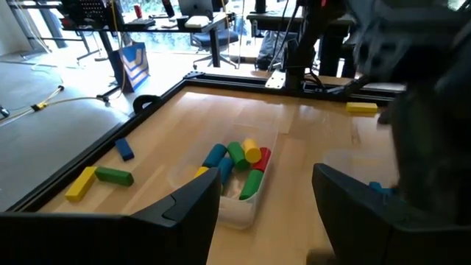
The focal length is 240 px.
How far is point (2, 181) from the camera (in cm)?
174.7
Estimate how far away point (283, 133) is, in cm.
57.4
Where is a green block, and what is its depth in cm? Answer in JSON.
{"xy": [108, 175], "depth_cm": 46.0}
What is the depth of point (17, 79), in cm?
332.1
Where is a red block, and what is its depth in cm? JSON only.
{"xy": [259, 165], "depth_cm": 43.7}
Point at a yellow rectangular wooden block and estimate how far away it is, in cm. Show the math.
Location: (355, 107)
Edges: (346, 107), (377, 107)
Apparent span = 377 − 346 = 31 px
Actual span ≈ 7.9 cm
Distance from the camera = focal length × actual span / apparent span = 240 × 7.9 / 31 = 61.2 cm
